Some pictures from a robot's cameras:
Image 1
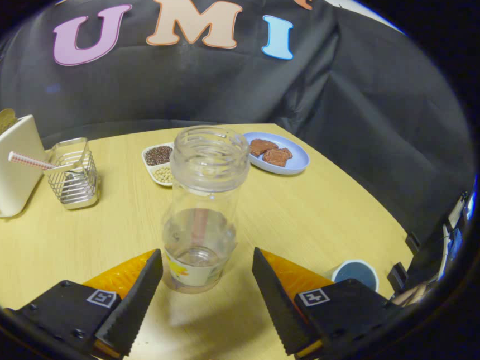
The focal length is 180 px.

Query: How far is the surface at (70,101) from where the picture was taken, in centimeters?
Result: Around 35.4 cm
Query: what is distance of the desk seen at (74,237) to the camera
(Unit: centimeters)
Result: Around 17.5 cm
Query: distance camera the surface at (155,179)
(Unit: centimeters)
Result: Around 30.7 cm
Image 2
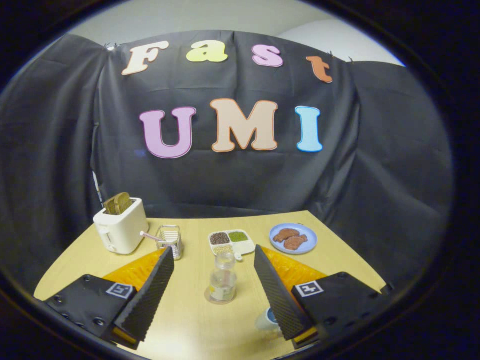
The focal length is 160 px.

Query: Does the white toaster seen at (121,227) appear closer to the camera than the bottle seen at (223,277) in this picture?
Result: No
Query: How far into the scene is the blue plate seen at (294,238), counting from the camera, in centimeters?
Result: Around 56.9 cm
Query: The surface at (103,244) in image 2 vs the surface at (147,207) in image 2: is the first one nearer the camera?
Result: Yes
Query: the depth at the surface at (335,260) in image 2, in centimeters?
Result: Around 44.4 cm
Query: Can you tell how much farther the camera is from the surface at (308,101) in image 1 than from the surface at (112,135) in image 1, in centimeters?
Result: Around 35.5 cm
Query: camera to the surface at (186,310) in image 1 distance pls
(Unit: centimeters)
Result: Around 14.8 cm
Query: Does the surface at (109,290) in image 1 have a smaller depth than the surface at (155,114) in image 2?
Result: Yes
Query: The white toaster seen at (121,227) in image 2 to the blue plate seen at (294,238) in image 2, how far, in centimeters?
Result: Around 60.5 cm
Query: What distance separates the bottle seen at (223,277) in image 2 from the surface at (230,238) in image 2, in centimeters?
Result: Around 28.8 cm
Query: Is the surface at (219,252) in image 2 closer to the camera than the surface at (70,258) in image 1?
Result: No
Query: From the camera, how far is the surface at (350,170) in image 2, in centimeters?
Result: Around 98.2 cm
